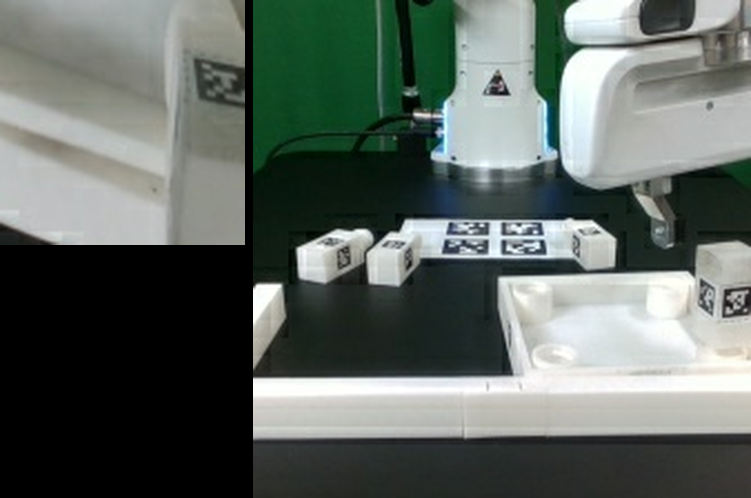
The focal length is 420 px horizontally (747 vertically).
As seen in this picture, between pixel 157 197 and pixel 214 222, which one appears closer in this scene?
pixel 214 222

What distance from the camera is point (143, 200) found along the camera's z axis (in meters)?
0.169

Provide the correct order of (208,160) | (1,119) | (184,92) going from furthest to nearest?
(1,119) > (184,92) > (208,160)

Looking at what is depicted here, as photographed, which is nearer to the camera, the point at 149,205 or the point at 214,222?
the point at 214,222

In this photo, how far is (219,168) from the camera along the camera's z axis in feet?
0.285

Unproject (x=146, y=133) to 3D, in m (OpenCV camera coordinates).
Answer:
(0.009, 0.002, 0.169)

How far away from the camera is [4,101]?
0.539ft

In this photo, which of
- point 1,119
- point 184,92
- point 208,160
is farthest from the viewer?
point 1,119

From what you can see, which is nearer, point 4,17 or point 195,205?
point 195,205

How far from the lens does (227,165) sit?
87 mm

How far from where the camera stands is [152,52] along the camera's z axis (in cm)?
18.1

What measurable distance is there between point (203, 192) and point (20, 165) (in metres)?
0.098

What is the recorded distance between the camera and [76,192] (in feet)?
0.558

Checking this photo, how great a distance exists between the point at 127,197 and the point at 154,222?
1.2 cm

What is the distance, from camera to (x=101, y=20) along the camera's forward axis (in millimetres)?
180

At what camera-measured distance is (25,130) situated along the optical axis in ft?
0.554

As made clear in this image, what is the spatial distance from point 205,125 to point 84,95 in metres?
0.086

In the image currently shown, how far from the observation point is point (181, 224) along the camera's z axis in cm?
9.0

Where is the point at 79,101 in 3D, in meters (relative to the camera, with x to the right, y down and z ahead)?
(-0.017, -0.005, 0.172)

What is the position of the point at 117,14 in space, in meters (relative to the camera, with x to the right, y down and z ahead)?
(-0.002, -0.025, 0.179)

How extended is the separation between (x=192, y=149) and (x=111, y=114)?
0.085 meters
